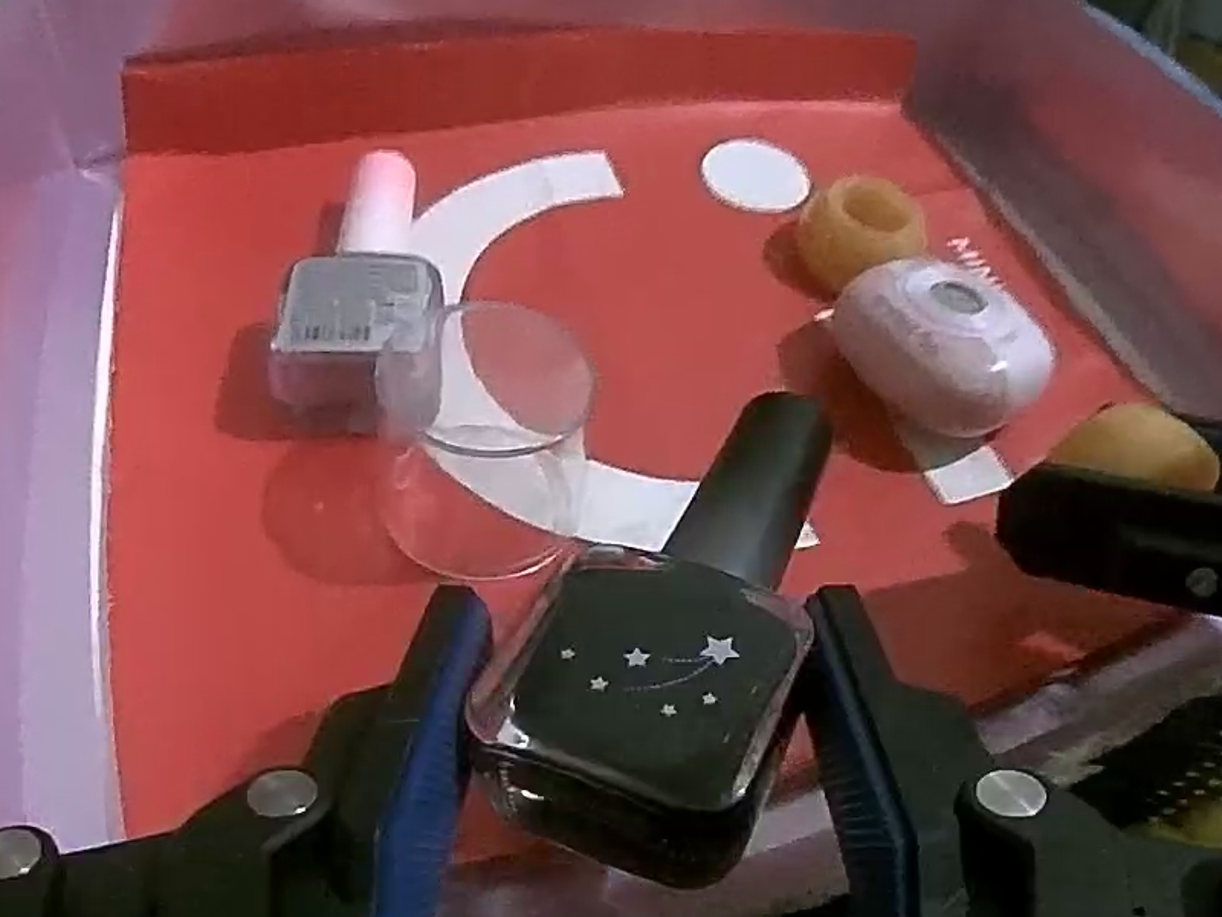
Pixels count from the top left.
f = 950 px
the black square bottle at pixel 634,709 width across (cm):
3.1
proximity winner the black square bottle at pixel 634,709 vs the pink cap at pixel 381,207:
black square bottle
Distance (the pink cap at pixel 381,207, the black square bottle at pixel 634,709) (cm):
15.0
